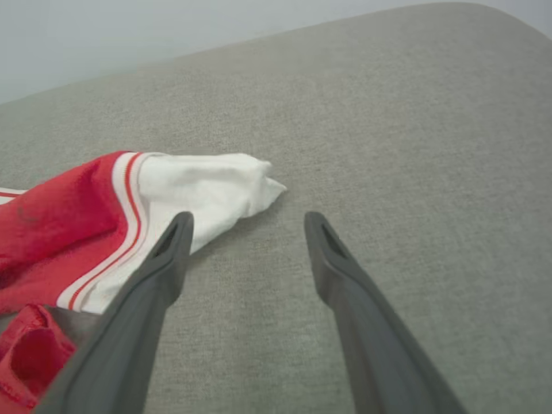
**Question:** Camera-to-surface at x=210, y=30 range?
a: 48.3 centimetres b: 90.1 centimetres
**Answer:** a

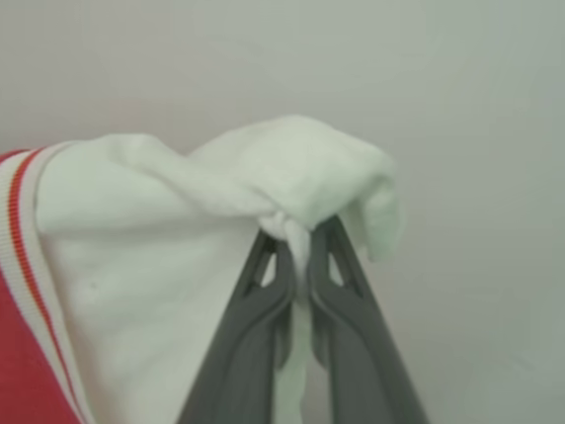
**Question:** Camera-to-surface at x=401, y=69 range?
a: 7.8 centimetres b: 39.1 centimetres c: 13.3 centimetres d: 22.8 centimetres
**Answer:** d

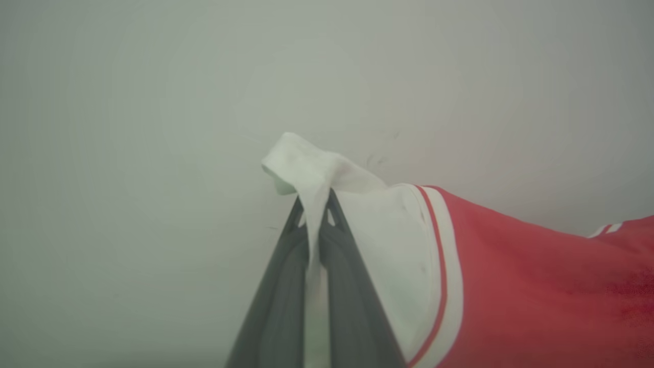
**Question:** Camera-to-surface at x=388, y=97 range?
a: 14.9 centimetres b: 24.4 centimetres
**Answer:** b

